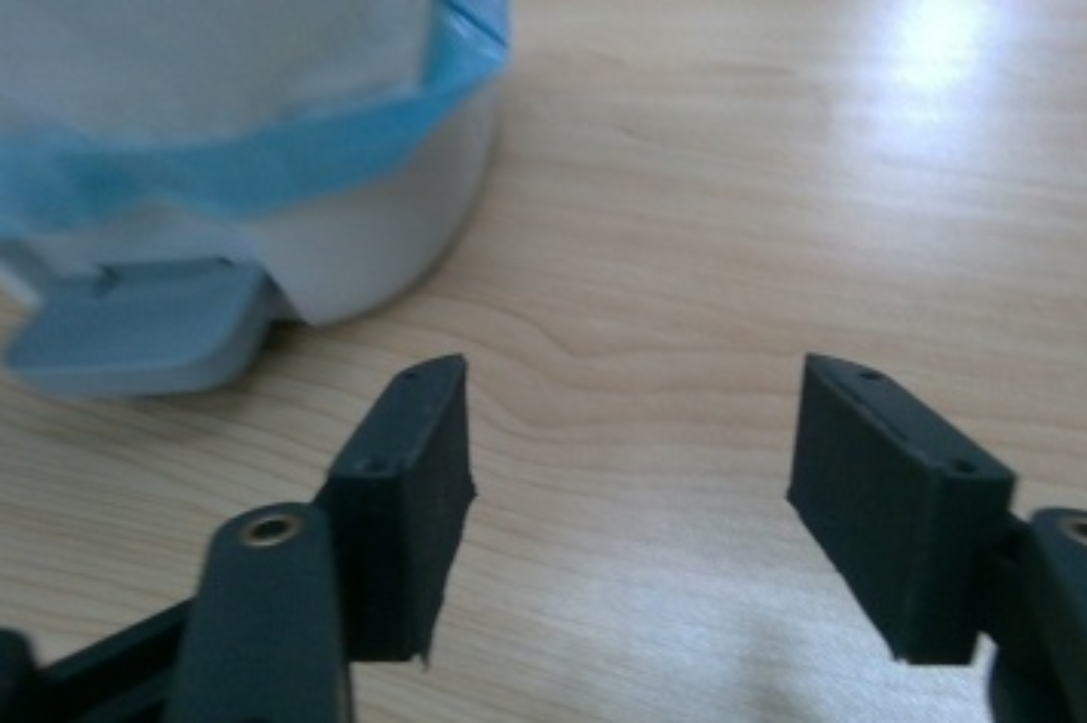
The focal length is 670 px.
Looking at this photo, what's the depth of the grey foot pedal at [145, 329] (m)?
0.176 m

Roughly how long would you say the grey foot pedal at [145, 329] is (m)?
0.067 m

